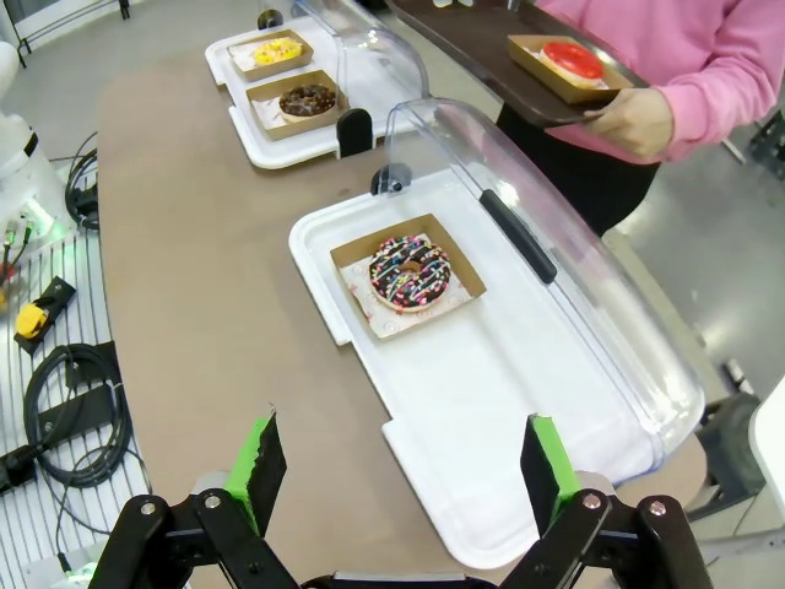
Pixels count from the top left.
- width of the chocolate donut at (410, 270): 91 mm
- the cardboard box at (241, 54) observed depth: 768 mm
